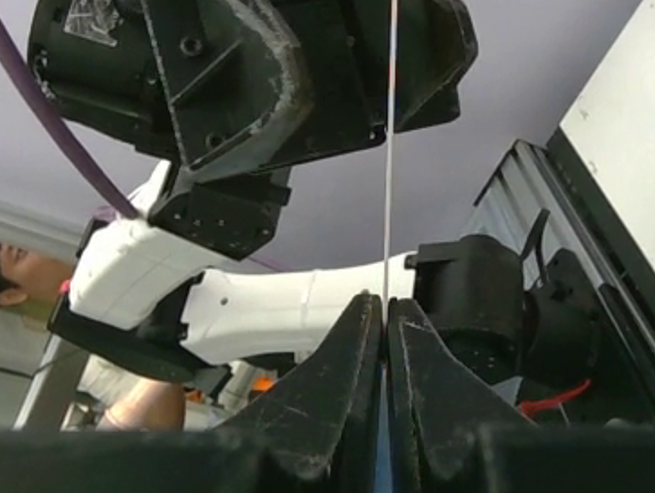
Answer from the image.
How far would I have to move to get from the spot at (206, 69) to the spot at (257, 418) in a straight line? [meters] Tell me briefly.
A string stretched from the spot at (206, 69) to the spot at (257, 418) would measure 0.147 m.
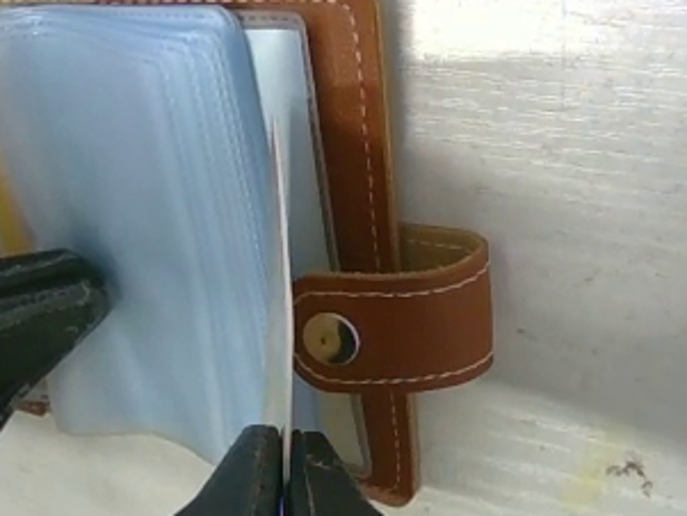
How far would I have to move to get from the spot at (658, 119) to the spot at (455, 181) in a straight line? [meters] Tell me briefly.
A string stretched from the spot at (658, 119) to the spot at (455, 181) would measure 0.033 m.
